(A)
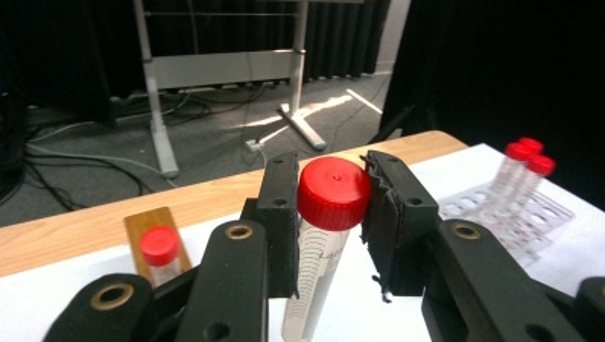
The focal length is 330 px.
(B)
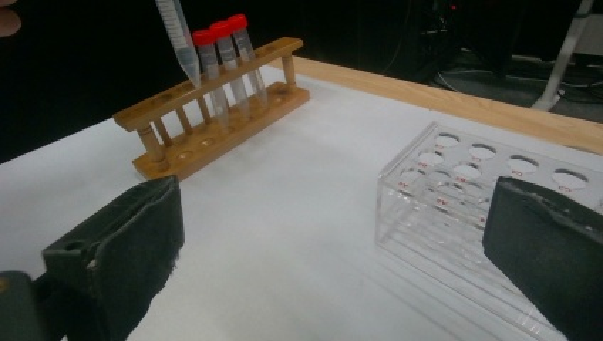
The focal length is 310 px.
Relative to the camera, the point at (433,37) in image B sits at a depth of five feet.
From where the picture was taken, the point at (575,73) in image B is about five feet away.
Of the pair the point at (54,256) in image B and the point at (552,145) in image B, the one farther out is the point at (552,145) in image B.
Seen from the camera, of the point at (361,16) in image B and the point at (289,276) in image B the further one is the point at (361,16) in image B.
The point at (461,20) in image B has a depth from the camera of six feet.
